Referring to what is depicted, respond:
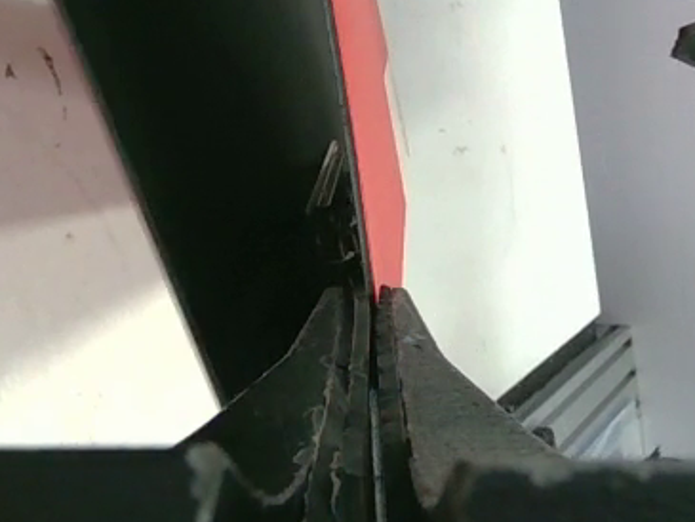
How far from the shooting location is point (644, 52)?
705 mm

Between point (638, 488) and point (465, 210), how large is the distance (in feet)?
1.656

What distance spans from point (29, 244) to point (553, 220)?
1.480 feet

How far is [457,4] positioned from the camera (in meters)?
0.544

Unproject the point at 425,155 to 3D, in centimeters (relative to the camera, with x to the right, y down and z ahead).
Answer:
(4.8, -6.4, 49.6)

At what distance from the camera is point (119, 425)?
31.0 cm

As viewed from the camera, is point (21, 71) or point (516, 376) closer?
point (21, 71)

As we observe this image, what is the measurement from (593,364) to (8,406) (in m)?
0.530

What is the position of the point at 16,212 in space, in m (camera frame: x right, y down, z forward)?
(-0.111, -0.017, 0.281)

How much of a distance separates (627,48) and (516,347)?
311mm

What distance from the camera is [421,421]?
86 millimetres

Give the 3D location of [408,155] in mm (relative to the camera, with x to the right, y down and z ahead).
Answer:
(36, -62, 480)

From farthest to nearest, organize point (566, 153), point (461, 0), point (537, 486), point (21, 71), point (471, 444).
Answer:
1. point (566, 153)
2. point (461, 0)
3. point (21, 71)
4. point (471, 444)
5. point (537, 486)

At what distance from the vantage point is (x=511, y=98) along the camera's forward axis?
23.64 inches

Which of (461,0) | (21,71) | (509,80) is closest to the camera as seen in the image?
(21,71)

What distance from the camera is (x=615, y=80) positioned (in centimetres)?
72.4

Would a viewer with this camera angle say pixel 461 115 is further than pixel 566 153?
No

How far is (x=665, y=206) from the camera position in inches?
28.70

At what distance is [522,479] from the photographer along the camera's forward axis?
3.4 cm

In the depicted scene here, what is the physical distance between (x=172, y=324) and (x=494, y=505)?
12.15 inches

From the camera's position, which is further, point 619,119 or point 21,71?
point 619,119

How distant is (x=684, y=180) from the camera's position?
71.5cm

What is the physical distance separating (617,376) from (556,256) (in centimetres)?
16.7
